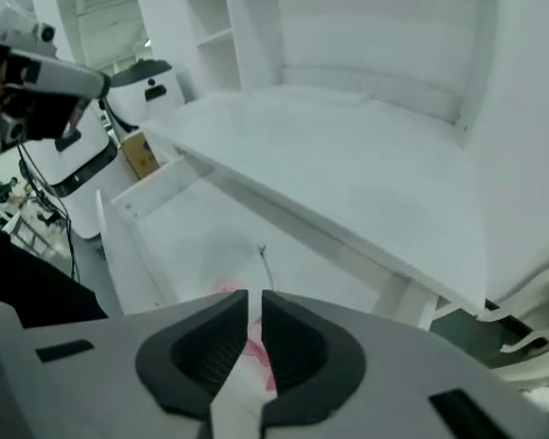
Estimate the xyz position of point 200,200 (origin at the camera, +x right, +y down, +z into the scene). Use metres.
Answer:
(-0.182, -0.046, 0.406)

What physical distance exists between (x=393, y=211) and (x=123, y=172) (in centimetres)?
140.5

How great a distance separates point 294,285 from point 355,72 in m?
0.691

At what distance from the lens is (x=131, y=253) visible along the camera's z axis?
26.1 cm

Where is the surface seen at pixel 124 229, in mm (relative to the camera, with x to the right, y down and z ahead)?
(-331, 29, 311)

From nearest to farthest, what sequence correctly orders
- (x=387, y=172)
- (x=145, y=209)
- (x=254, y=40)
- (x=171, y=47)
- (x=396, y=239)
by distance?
(x=396, y=239)
(x=387, y=172)
(x=145, y=209)
(x=254, y=40)
(x=171, y=47)

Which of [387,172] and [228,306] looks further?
[387,172]

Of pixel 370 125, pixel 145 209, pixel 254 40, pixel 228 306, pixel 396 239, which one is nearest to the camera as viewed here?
pixel 228 306

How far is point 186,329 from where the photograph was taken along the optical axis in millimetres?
60

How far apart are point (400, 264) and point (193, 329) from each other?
0.592ft

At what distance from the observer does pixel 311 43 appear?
1.608ft

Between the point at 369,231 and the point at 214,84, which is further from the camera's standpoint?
the point at 214,84

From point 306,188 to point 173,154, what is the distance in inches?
17.02

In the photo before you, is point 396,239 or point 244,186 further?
point 244,186

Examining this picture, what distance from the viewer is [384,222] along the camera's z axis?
7.06 inches

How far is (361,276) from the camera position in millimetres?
275

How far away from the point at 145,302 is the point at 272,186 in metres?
0.232

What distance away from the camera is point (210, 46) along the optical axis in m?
0.538

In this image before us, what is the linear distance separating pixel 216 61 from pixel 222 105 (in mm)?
358

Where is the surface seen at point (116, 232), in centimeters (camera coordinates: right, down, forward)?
(-28.6, 3.1, 24.9)

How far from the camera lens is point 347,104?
0.430 meters

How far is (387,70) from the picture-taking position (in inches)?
16.41

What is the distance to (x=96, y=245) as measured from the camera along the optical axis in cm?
92.3
